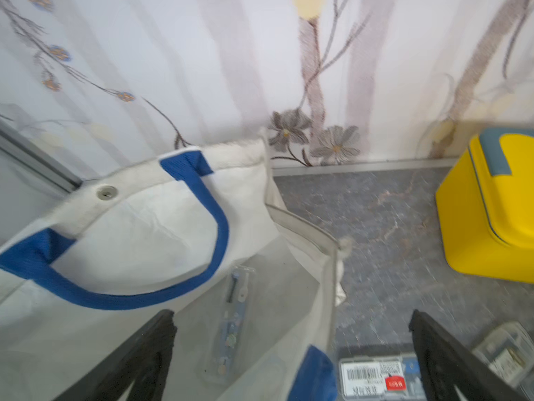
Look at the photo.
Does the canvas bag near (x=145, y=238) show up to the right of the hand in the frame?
No
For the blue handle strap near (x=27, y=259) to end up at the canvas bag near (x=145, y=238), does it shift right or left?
Right
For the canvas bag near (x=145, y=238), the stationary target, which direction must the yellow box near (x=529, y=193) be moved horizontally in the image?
Left
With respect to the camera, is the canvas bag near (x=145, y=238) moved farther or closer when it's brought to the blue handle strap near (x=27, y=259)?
Closer
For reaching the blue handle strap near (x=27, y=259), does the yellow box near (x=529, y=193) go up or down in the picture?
Down
